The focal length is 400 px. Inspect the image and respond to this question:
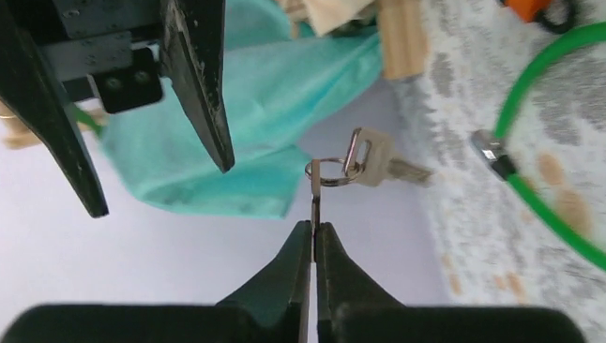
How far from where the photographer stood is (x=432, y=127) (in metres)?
0.558

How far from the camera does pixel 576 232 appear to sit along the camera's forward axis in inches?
12.94

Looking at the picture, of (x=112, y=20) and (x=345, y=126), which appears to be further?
(x=345, y=126)

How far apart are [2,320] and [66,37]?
0.714 meters

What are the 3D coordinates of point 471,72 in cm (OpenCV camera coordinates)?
(18.0, -10.6, 42.3)

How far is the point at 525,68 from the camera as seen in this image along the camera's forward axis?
0.324 metres

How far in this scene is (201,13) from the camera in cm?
15.4

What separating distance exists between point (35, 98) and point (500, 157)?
0.381 m

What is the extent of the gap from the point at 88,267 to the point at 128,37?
611 millimetres

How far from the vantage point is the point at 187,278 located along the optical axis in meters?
0.695

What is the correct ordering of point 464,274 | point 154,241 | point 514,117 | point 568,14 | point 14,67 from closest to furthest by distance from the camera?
1. point 14,67
2. point 568,14
3. point 514,117
4. point 464,274
5. point 154,241

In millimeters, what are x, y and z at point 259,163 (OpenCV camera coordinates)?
(-55, -10, 524)

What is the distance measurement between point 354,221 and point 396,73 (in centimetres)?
28.9

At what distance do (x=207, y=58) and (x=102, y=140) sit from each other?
0.441 meters

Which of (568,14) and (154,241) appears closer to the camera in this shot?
(568,14)

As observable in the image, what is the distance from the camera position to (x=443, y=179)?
57.3cm

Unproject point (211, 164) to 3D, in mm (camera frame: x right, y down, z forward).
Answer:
(-114, -8, 511)

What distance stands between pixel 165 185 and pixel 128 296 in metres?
0.293

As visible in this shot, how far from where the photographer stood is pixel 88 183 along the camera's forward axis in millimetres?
135

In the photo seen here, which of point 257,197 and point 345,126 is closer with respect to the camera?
point 257,197

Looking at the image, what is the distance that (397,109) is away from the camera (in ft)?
2.237

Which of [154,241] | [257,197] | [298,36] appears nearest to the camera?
[257,197]

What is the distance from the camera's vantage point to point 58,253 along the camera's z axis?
0.690 m
